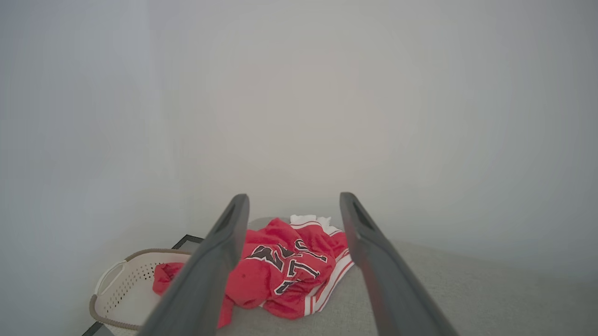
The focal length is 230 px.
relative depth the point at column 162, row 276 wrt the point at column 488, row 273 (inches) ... 9.0
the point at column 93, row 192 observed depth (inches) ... 22.9
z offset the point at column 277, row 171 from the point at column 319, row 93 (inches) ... 4.9
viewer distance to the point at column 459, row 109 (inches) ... 20.6
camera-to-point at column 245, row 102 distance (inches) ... 25.3
